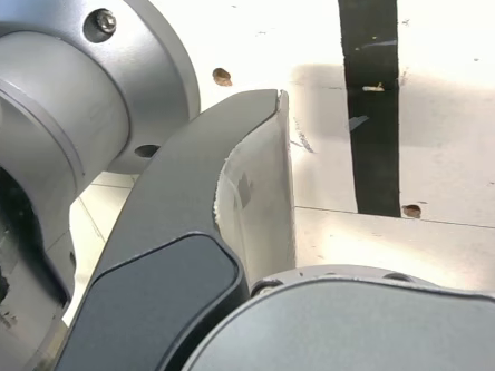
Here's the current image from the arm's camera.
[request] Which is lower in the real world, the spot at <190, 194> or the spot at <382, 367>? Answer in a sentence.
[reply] Of the spot at <190, 194> and the spot at <382, 367>, the spot at <190, 194> is lower.
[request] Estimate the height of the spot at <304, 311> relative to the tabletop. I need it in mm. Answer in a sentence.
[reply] Measured up from the tabletop, the spot at <304, 311> is at 118 mm.
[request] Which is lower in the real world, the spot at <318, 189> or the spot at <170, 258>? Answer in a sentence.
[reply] Of the spot at <318, 189> and the spot at <170, 258>, the spot at <318, 189> is lower.
